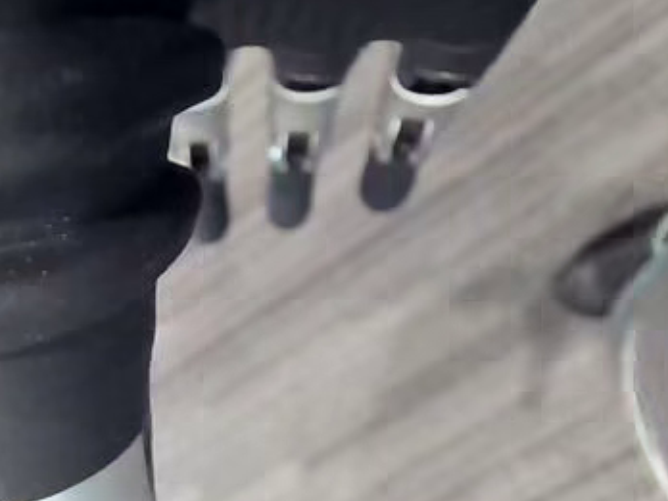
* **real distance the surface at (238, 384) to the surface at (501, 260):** 273 mm.
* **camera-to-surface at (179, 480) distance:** 557 mm.
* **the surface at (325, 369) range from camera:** 558 mm.
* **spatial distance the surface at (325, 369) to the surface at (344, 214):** 150 mm.
